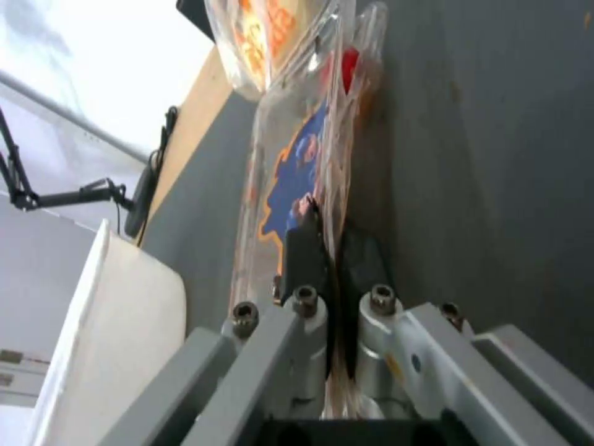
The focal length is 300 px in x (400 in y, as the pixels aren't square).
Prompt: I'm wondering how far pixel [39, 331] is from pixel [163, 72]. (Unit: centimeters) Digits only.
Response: 71.2

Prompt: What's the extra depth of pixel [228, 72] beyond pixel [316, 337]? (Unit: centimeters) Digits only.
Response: 17.8

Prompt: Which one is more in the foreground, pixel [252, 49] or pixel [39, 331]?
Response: pixel [252, 49]

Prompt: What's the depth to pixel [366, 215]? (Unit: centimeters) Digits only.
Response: 16.4

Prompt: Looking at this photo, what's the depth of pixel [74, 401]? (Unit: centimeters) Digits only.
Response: 20.6

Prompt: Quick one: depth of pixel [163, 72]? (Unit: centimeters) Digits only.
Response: 72.6

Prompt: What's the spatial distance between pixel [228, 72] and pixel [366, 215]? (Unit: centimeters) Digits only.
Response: 17.1

